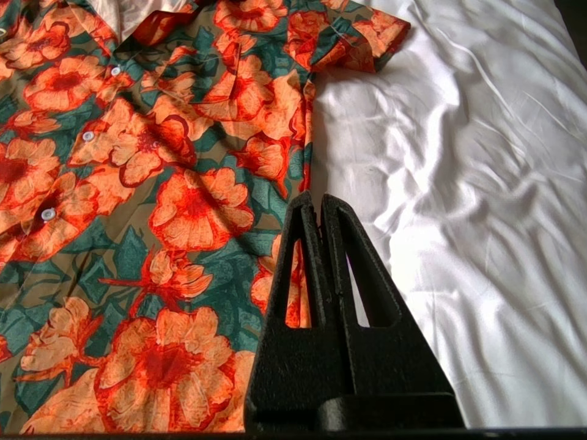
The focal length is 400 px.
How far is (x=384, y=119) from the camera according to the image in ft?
1.397

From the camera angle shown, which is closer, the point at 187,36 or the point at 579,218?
the point at 579,218

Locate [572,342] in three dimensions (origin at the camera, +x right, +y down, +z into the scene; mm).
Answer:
(211, 93, 296)

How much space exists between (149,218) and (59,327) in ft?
0.385

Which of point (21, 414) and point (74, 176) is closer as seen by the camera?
point (21, 414)

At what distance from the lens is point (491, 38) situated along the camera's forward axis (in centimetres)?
49.0

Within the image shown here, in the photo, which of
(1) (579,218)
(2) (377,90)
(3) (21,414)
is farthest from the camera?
(2) (377,90)

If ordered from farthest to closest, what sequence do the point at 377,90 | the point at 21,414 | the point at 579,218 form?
the point at 377,90
the point at 579,218
the point at 21,414

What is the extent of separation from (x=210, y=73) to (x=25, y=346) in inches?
13.91

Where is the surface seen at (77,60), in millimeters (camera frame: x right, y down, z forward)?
(-279, -207, 503)

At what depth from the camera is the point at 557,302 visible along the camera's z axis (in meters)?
0.313

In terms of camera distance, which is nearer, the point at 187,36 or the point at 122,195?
the point at 122,195

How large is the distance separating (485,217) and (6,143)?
0.499 m

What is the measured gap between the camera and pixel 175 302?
32.4cm

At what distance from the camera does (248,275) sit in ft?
1.088

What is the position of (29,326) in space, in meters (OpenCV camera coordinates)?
(-0.213, 0.086, 0.313)

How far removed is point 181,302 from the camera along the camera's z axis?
32.4 centimetres

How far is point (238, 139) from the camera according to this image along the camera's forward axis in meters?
0.422

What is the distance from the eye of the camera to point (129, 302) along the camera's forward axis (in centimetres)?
32.7

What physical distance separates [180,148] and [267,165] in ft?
0.318

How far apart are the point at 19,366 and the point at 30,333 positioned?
1.02 inches

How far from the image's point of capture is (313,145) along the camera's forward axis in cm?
41.0

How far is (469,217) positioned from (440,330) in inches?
4.31
